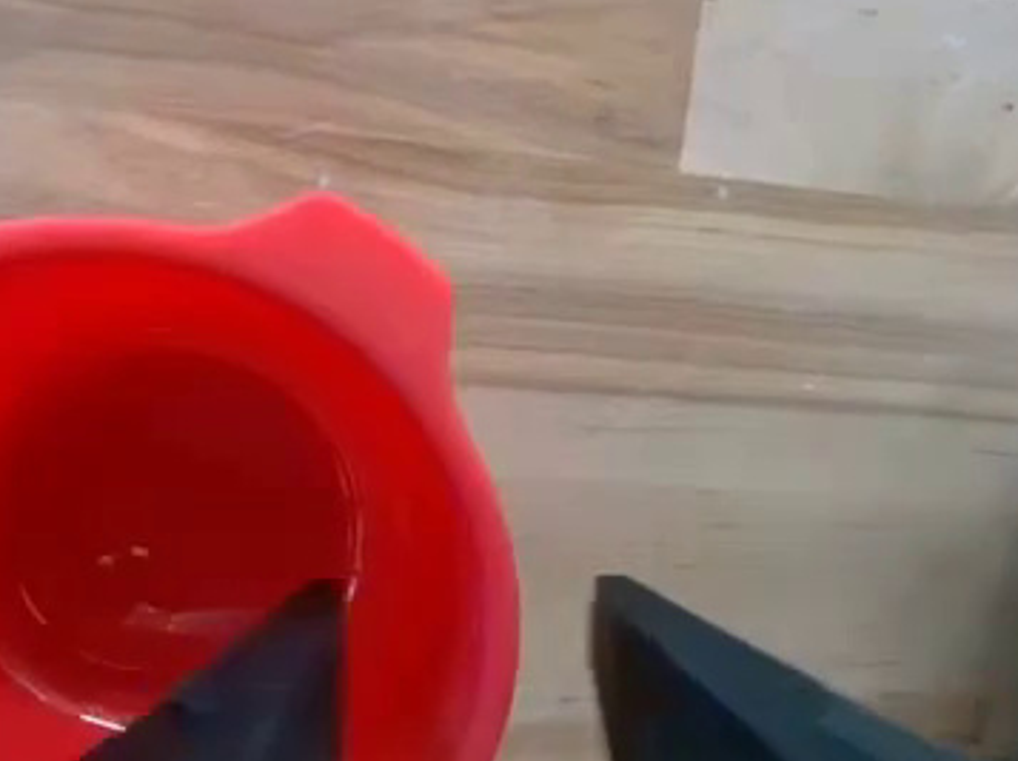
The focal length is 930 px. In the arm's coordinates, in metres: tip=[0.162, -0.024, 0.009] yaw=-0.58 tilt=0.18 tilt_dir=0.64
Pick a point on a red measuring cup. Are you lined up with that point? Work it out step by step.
Red measuring cup: pixel (67, 542)
Where the gripper would land: (483, 613)
Offset right in the image ≈ -0.053 m
Offset up in the image ≈ 0.004 m
Image right, in the arm's axes = (cos(yaw), sin(yaw)) = (cos(-0.58), sin(-0.58)) = (0.836, -0.548)
Image up, in the arm's axes = (-sin(yaw), cos(yaw)) = (0.548, 0.836)
Move = offset right · image right + offset up · image up = -0.053 · (0.836, -0.548) + 0.004 · (0.548, 0.836) = (-0.042, 0.032) m
New position = tip + move = (0.162, -0.024) + (-0.042, 0.032) = (0.120, 0.008) m
Length of the move = √((-0.042)² + 0.032²) = 0.053 m
Lined up (within 0.02 m)? 0.053 ≥ 0.02, so no
